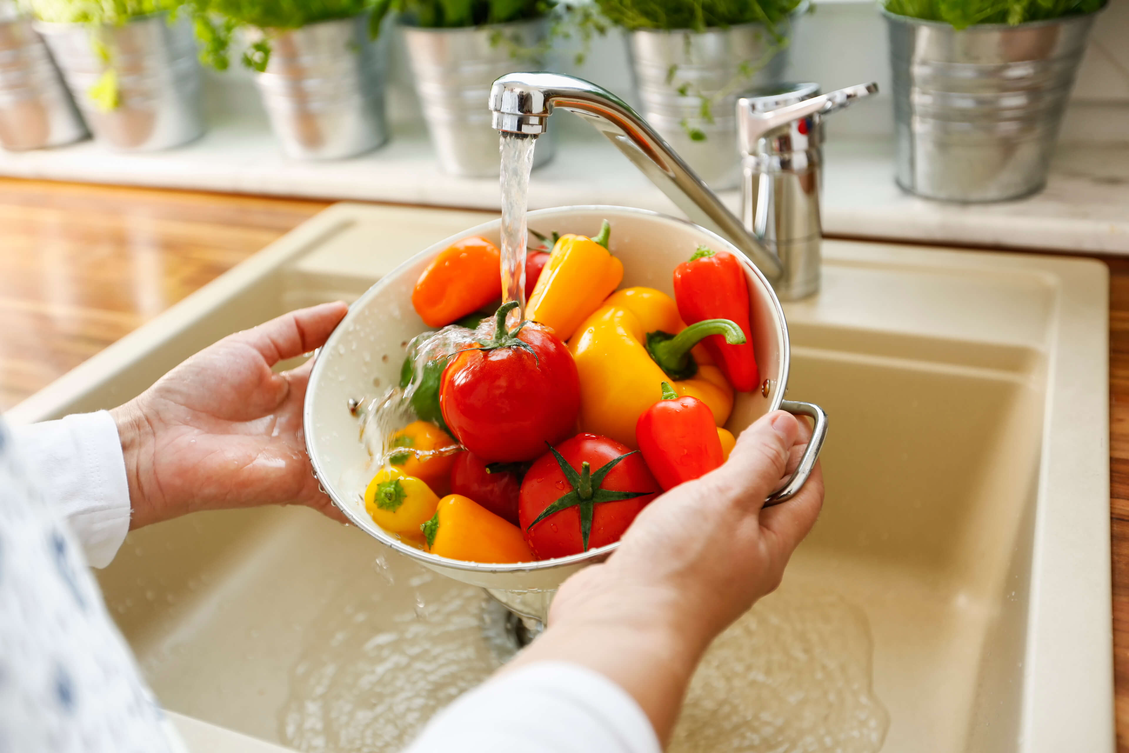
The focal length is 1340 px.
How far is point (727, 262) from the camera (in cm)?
68.3
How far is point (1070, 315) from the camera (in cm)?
79.6
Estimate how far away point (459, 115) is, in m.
1.00
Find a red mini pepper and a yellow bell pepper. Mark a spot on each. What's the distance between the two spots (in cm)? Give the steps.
Red mini pepper: at (720, 301), depth ≈ 68.0 cm
Yellow bell pepper: at (636, 365), depth ≈ 67.7 cm
Gap in the image plane ≈ 5.4 cm
Depth gap = 68.0 - 67.7 = 0.3 cm
Straight-line distance = √(gap in the image plane² + depth gap²) = √(5.4² + 0.3²) = 5.4 cm
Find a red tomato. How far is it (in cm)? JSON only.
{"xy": [512, 393], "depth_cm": 63.5}
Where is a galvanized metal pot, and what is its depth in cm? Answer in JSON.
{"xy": [981, 104], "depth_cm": 83.5}
